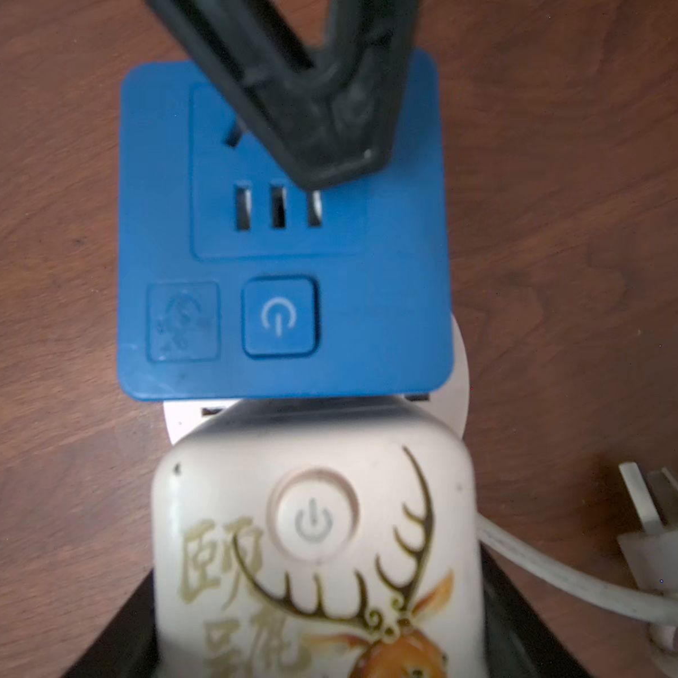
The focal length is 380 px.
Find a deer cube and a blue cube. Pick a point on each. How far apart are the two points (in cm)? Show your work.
Deer cube: at (314, 528), depth ~ 6.0 cm
Blue cube: at (286, 305), depth ~ 7.0 cm
Gap across the image ~ 3.4 cm
Depth gap = 7.0 - 6.0 = 1.0 cm
Straight-line distance = sqrt(gap across the image**2 + depth gap**2) = sqrt(3.4**2 + 1.0**2) = 3.5 cm
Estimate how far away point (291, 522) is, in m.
0.061
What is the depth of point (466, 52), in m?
0.150
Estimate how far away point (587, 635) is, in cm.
14.2
